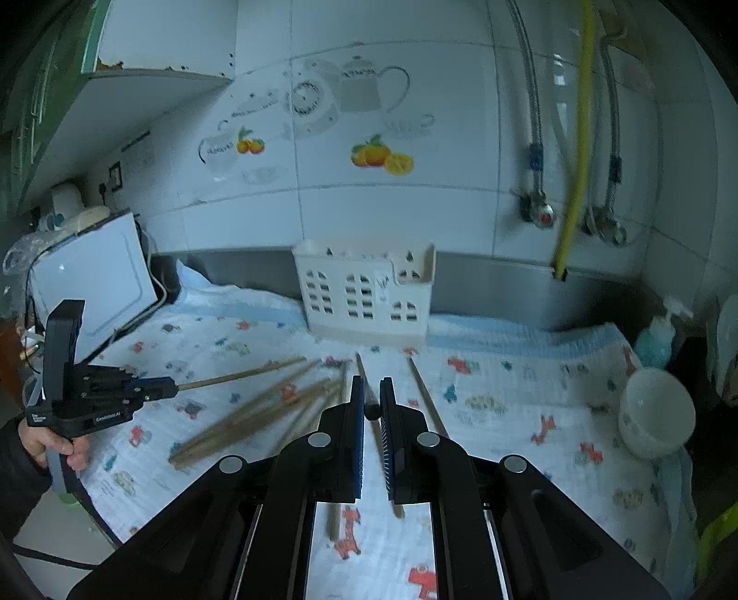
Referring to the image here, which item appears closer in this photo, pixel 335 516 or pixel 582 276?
pixel 335 516

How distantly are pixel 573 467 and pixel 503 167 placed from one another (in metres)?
0.413

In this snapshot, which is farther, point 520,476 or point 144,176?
point 144,176

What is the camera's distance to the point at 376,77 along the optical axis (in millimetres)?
324

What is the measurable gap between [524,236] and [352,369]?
0.340m

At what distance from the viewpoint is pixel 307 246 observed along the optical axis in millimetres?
419

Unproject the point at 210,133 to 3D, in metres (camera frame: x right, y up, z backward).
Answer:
(-0.315, 0.360, -0.419)

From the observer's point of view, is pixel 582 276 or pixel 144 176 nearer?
pixel 582 276

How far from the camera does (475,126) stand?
33.4cm

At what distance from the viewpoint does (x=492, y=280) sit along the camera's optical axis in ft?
1.402

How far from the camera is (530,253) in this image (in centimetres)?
40.9

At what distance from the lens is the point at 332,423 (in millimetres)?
89

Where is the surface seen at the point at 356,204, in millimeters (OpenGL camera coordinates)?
(-19, 180, -444)

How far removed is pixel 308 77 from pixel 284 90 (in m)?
0.049

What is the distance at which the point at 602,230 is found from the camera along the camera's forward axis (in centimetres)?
31.3

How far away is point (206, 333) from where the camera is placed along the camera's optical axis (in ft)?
1.550

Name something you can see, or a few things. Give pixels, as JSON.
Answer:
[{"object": "thin chopstick", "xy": [362, 369]}]

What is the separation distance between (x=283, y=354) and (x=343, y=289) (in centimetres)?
13.6
